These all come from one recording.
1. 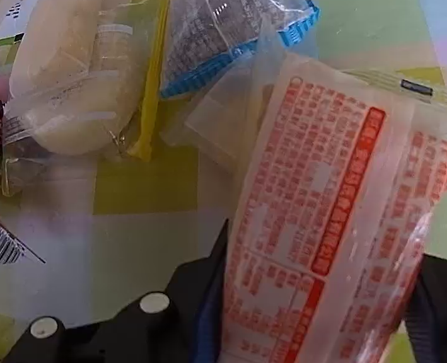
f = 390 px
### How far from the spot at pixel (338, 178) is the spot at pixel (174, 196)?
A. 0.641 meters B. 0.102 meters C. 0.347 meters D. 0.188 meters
B

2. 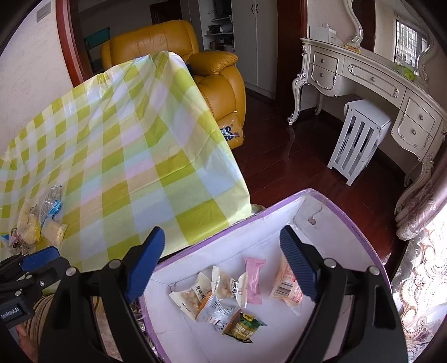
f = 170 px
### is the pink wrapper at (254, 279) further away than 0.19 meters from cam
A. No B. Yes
B

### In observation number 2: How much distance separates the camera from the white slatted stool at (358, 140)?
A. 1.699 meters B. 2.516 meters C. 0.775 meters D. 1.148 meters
C

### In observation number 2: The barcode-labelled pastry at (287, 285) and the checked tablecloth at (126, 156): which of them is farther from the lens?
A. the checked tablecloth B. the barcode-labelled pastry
A

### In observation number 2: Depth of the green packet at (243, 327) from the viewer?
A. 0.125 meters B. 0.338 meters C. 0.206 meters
C

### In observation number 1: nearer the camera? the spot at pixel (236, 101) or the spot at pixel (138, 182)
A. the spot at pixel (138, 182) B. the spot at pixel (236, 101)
B

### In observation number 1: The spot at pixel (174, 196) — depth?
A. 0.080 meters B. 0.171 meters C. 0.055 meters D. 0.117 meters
B

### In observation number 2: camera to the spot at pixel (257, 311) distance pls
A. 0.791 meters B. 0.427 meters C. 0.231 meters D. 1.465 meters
C

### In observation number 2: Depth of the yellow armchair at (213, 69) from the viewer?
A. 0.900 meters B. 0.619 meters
A

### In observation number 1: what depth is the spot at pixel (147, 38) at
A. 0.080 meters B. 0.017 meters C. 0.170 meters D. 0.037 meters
C

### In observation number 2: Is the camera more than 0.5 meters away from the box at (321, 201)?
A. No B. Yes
A

